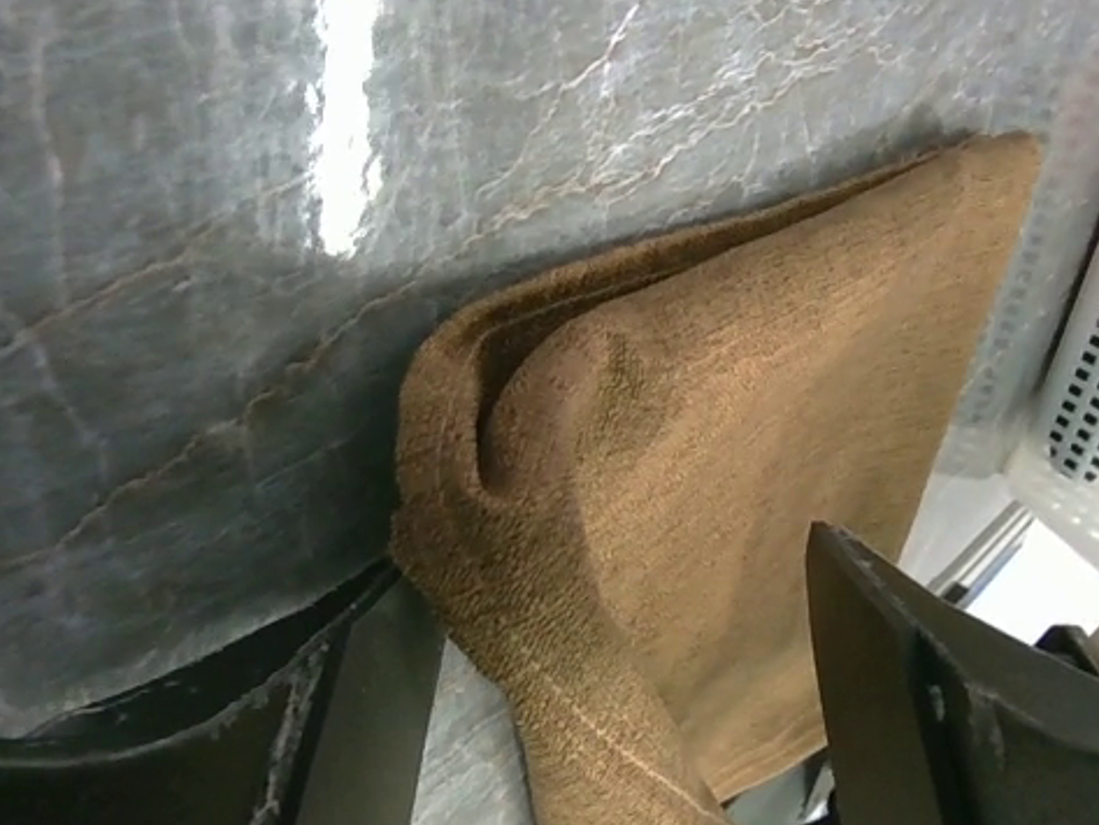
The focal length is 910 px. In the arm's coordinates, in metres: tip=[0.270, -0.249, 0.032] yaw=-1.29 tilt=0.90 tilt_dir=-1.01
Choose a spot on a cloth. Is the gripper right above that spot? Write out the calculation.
Cloth: at (630, 426)
Going straight down, the gripper lands at: (511, 483)
Error right in the picture ≈ 0.016 m
Error up in the picture ≈ 0.011 m
Picture right, in the arm's axes = (cos(yaw), sin(yaw)) = (cos(-1.29), sin(-1.29)) = (0.277, -0.961)
Picture up, in the arm's axes = (-sin(yaw), cos(yaw)) = (0.961, 0.277)
Move = error right · picture right + error up · picture up = 0.016 · (0.277, -0.961) + 0.011 · (0.961, 0.277) = (0.015, -0.012) m
Goal = tip + move = (0.270, -0.249) + (0.015, -0.012) = (0.285, -0.261) m
Length of the move = √(0.015² + (-0.012)²) = 0.019 m
Lined up (within 0.02 m)? 0.019 < 0.02, so yes
